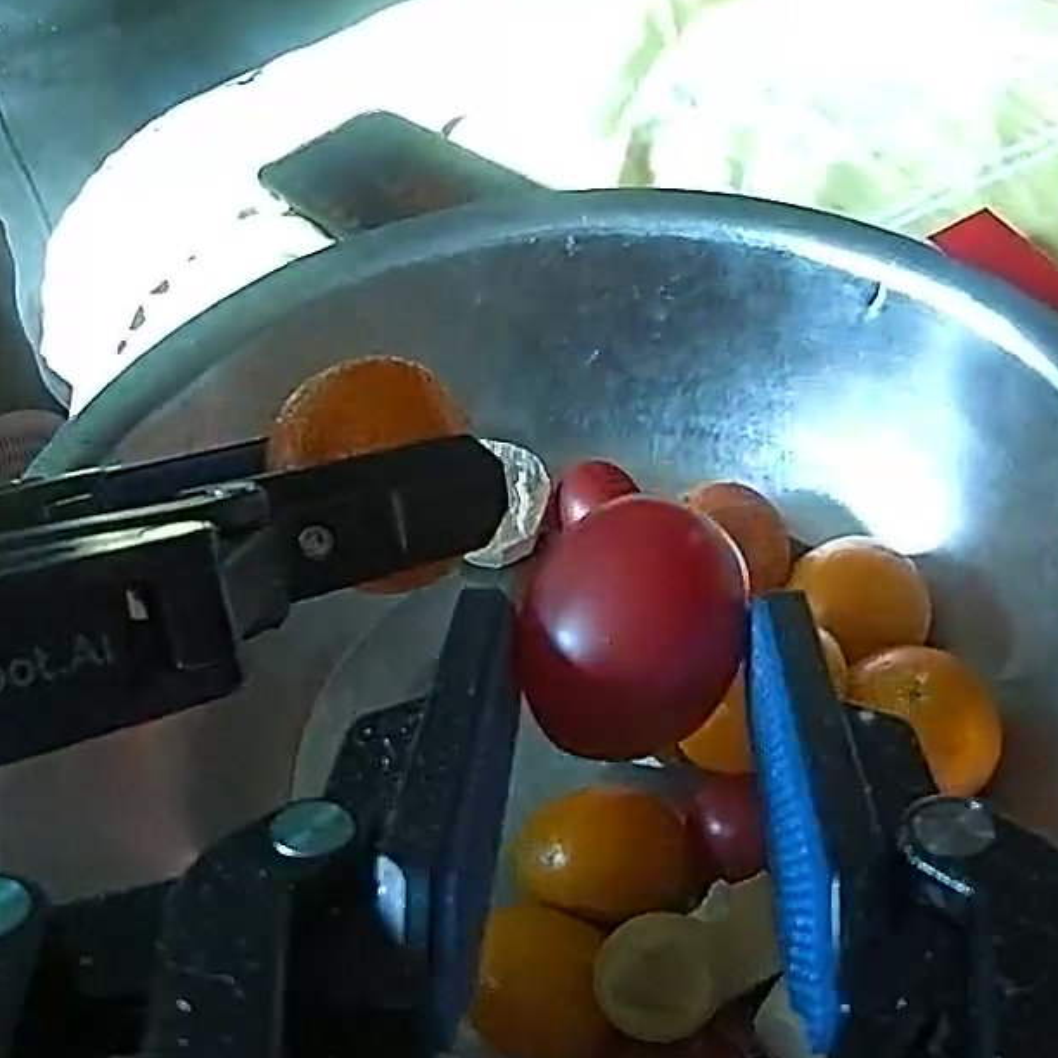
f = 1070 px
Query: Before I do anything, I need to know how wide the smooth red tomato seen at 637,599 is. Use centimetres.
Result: 2.5 cm
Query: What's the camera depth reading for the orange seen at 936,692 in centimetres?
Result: 22.8 cm
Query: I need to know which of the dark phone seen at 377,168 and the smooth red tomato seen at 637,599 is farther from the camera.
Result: The dark phone
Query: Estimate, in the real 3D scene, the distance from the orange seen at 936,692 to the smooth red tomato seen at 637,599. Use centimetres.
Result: 14.4 cm
